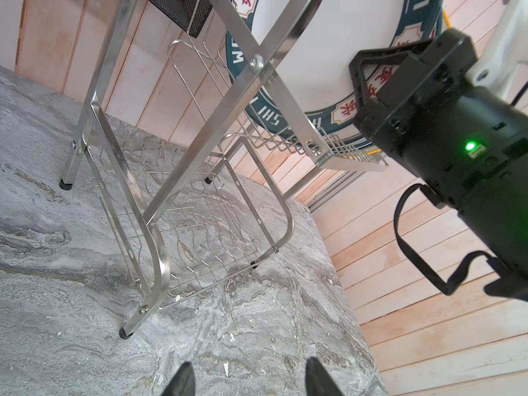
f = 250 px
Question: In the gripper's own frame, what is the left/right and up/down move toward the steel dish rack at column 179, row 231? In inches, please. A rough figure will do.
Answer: left: 5 in, down: 5 in

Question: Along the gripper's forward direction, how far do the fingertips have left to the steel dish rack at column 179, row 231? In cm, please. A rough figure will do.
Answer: 36 cm

